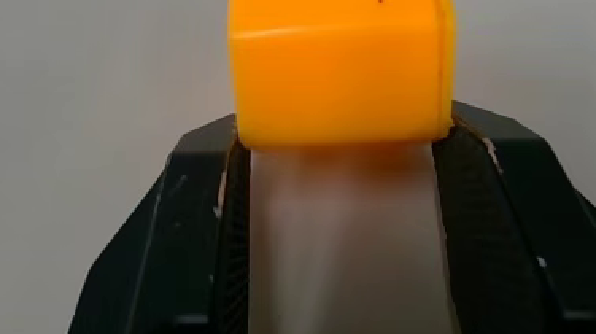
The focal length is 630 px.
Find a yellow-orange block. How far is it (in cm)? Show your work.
Location: (344, 31)
Endpoints: (229, 49), (453, 40)
Apparent size = √((453 − 229)² + (49 − 40)²) = 224 px
Actual size ≈ 2.9 cm
Depth = focal length × actual size ÷ apparent size = 630 × 2.9 ÷ 224 = 8.2 cm
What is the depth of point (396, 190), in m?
0.100
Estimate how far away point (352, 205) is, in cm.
9.8
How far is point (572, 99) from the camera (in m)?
0.110
